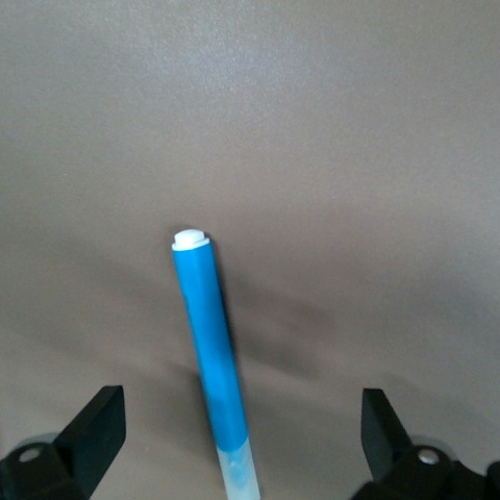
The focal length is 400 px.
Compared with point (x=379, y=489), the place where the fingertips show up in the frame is higher.
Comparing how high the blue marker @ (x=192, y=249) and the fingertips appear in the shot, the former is higher.
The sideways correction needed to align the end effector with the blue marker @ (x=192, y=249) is 2.1 cm to the left.
